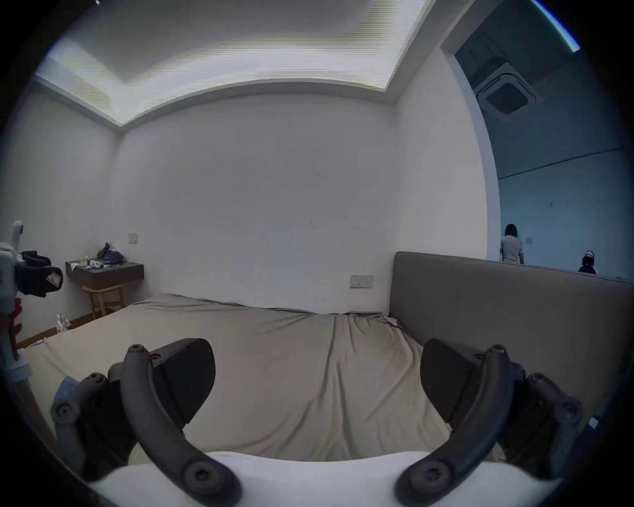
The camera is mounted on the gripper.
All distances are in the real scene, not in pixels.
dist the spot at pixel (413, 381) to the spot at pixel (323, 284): 3.0 feet
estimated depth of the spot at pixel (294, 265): 4.5 feet
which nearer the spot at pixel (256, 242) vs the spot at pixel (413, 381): the spot at pixel (413, 381)
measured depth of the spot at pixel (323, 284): 4.5 feet
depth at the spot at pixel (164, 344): 2.1 feet
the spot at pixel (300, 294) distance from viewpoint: 4.5 feet
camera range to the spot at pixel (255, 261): 4.4 feet
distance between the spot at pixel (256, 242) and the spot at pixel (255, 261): 0.5 feet
